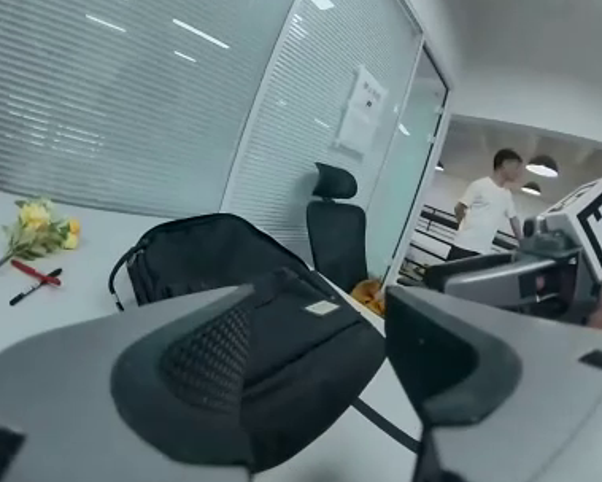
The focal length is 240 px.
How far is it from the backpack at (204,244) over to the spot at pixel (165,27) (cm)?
~72.2 cm
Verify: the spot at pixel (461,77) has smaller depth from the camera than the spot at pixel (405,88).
No
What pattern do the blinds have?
Thin parallel stripes
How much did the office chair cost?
The photo doesn't show what the office chair cost, so I can't tell.
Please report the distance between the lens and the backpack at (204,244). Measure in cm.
~46.8 cm
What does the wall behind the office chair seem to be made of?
Glass, with blinds
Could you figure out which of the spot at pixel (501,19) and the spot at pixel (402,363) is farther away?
The spot at pixel (501,19)
